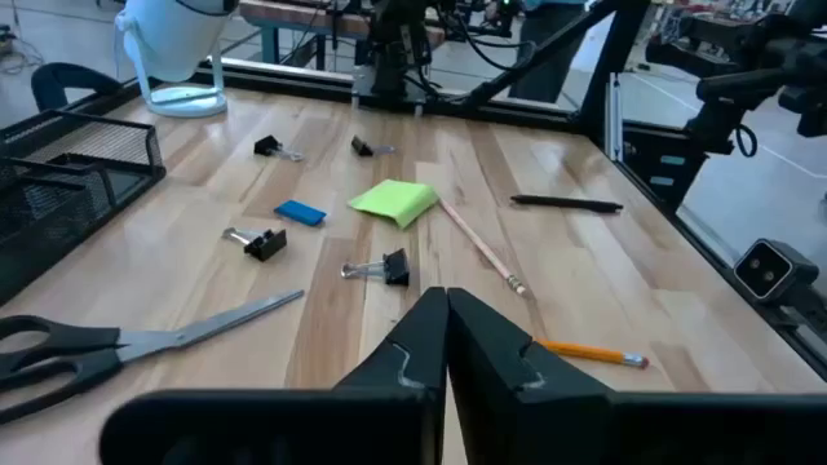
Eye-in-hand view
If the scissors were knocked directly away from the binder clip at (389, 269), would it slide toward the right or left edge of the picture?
left
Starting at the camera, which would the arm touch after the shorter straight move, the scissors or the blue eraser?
the scissors
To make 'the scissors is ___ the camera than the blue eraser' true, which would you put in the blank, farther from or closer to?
closer to
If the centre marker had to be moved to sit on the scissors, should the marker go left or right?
left
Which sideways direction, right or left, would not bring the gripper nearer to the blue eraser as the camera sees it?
right
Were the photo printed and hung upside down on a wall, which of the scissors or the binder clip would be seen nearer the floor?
the binder clip
